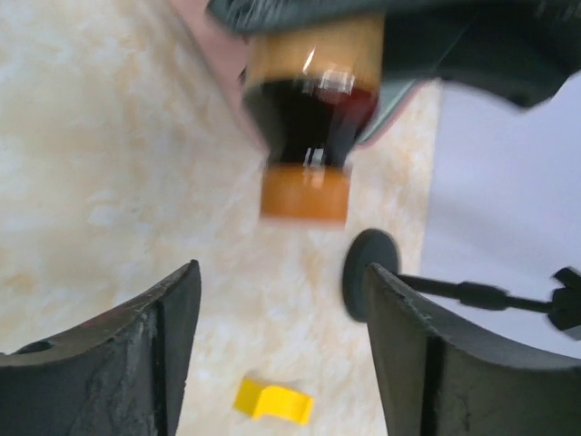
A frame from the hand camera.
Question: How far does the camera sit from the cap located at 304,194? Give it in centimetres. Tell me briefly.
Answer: The cap located at 304,194 sits about 11.7 centimetres away.

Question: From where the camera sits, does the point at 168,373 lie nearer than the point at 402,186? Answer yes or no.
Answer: Yes.

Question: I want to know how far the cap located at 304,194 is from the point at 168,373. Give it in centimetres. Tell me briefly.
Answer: Estimated: 6.3 centimetres.

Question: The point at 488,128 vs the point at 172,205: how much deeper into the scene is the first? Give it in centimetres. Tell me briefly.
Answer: That's about 26.9 centimetres.

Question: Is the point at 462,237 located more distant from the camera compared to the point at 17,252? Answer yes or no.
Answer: Yes.

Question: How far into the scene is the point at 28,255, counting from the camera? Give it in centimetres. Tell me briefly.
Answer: It's roughly 20.9 centimetres from the lens.

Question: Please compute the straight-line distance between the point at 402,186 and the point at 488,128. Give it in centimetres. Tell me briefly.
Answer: The distance is about 15.4 centimetres.

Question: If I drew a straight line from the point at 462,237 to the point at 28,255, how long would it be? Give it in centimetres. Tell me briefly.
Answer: Best guess: 50.5 centimetres.

